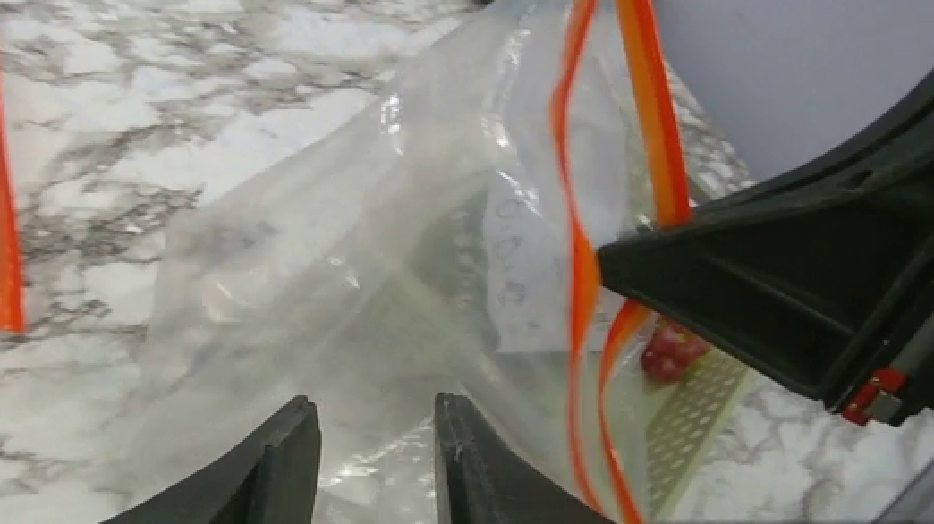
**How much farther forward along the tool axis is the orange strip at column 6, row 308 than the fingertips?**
10.4 cm

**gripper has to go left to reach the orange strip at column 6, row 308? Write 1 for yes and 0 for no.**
1

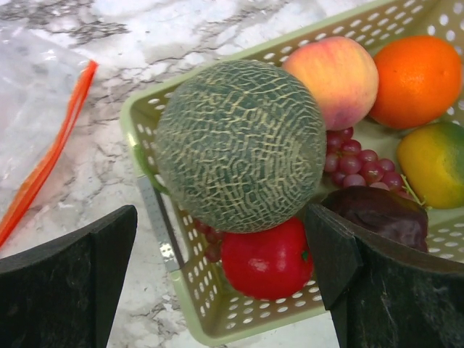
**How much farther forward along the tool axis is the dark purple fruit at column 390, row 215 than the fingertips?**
1.9 cm

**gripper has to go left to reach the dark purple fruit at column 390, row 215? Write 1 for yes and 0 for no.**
0

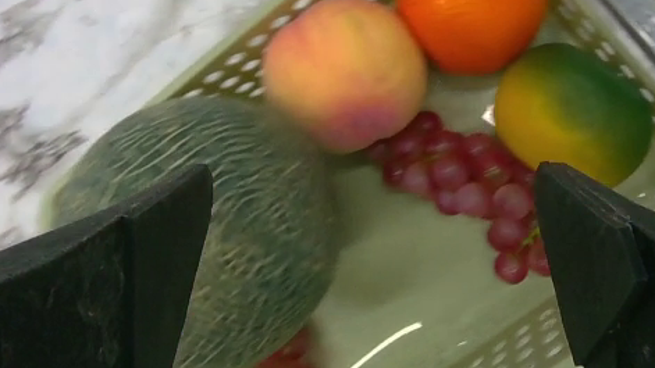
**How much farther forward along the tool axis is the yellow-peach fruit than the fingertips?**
9.1 cm

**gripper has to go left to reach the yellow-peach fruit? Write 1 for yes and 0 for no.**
1

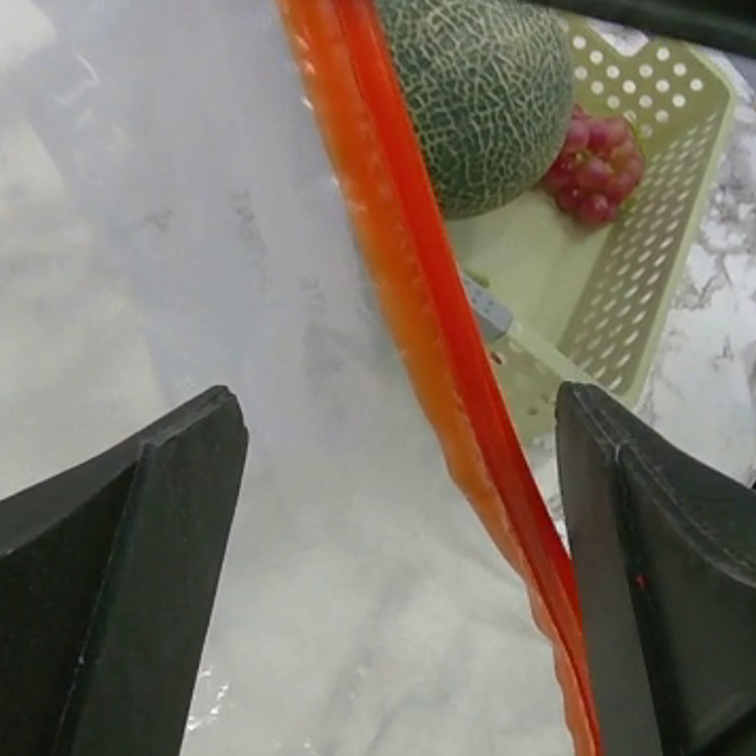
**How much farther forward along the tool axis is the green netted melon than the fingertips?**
21.5 cm

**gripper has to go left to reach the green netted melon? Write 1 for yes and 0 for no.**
0

